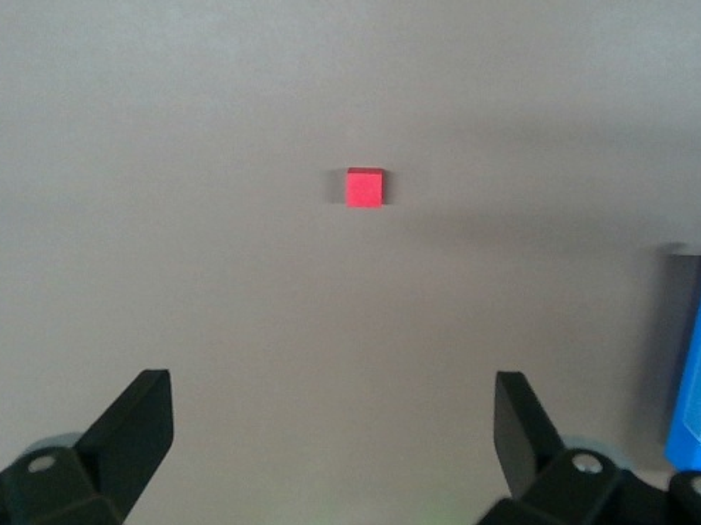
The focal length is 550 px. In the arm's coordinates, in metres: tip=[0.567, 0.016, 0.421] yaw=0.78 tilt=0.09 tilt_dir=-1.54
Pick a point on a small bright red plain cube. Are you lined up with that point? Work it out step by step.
Small bright red plain cube: at (362, 182)
Going straight down, the gripper lands at: (383, 196)
Error right in the image: about -0.020 m
Error up in the image: about 0.020 m
Image right, in the arm's axes = (cos(yaw), sin(yaw)) = (cos(0.78), sin(0.78)) = (0.711, 0.703)
Image up, in the arm's axes = (-sin(yaw), cos(yaw)) = (-0.703, 0.711)
Move = error right * image right + error up * image up = -0.020 * (0.711, 0.703) + 0.020 * (-0.703, 0.711) = (-0.028, 0.000) m
Goal = tip + move = (0.567, 0.016) + (-0.028, 0.000) = (0.539, 0.016) m
Distance to move = sqrt((-0.028)^2 + 0.000^2) = 0.028 m
Lined up (within 0.02 m)? 0.028 >= 0.02, so no
